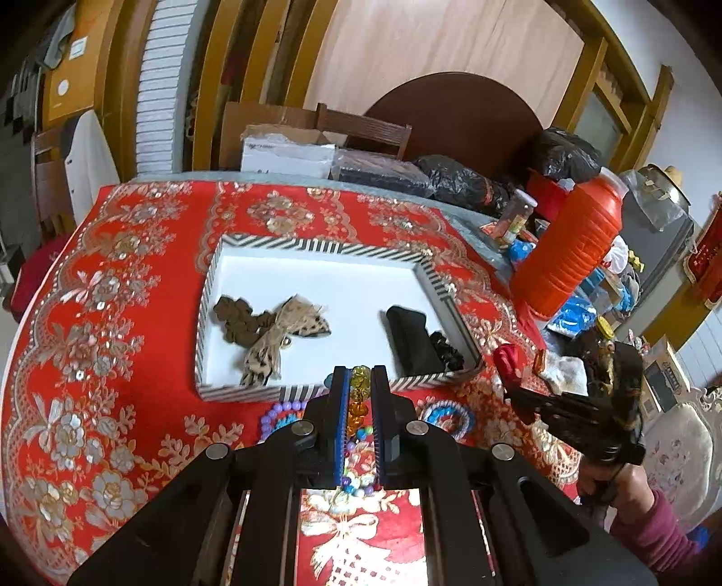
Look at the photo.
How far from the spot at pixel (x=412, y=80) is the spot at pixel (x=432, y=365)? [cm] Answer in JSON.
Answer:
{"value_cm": 122.7}
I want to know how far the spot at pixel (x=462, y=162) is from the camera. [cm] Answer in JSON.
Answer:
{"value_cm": 122.4}
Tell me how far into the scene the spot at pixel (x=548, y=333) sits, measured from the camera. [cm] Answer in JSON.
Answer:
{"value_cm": 50.4}
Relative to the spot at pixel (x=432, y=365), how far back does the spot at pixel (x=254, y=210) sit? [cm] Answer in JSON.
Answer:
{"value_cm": 17.0}
